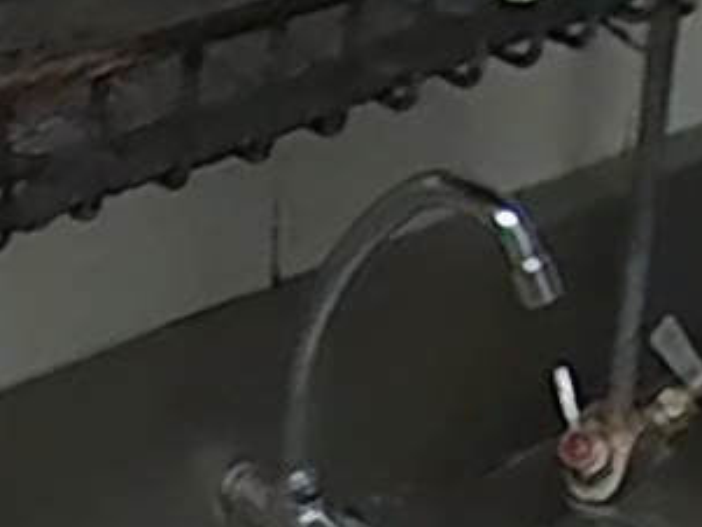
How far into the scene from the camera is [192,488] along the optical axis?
2.875 feet

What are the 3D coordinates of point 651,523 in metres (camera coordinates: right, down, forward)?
(0.185, 0.160, 0.988)

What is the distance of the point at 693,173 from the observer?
1.370m

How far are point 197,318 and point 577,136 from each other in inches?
11.26

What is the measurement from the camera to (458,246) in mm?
927

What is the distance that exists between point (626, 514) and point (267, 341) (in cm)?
26.9

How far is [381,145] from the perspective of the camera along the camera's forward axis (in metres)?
0.863

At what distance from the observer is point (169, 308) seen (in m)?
0.875

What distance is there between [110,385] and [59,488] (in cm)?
6.1

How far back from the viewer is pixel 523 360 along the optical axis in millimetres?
950

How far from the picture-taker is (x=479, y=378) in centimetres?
94.6

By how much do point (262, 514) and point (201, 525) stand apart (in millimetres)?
41

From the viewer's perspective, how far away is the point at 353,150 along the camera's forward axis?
864 millimetres

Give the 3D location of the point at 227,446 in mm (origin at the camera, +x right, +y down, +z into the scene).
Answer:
(-67, 100, 881)

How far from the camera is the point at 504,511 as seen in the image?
3.172ft

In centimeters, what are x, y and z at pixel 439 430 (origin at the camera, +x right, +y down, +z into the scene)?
(5.2, 9.8, 95.0)
